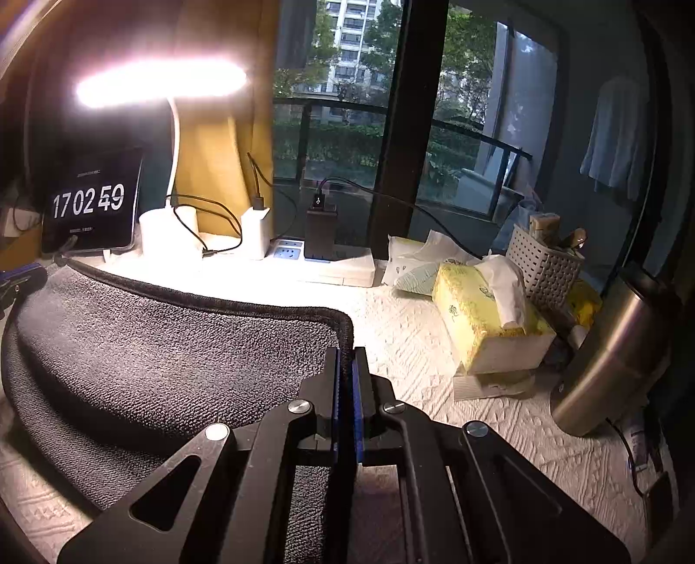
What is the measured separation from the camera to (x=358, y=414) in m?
0.077

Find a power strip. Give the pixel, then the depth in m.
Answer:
[322, 265], 0.346 m

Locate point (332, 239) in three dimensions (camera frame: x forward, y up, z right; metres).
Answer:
(0.338, 0.056, -0.013)

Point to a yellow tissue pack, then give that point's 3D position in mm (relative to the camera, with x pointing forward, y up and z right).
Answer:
[482, 321], at (199, -31, 115)

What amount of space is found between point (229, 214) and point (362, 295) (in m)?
0.231

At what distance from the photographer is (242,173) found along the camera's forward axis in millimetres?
327

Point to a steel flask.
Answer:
[613,356]

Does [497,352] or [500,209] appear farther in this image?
[500,209]

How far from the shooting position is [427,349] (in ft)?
0.880

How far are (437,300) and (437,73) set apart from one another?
383 millimetres

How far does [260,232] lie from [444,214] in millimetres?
2180

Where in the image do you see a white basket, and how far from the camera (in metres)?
(543,265), 0.277 metres

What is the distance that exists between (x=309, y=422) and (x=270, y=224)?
1.049 feet

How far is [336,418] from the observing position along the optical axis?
0.074 m

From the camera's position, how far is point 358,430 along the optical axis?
0.237 ft

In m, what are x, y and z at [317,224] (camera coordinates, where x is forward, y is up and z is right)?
(0.327, 0.074, -0.032)

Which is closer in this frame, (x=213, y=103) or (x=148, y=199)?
(x=213, y=103)

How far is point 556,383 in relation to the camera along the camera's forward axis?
22.4 centimetres

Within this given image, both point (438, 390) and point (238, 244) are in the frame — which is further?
point (238, 244)

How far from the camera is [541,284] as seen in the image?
0.290 meters

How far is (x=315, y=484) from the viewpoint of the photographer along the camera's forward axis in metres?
0.084
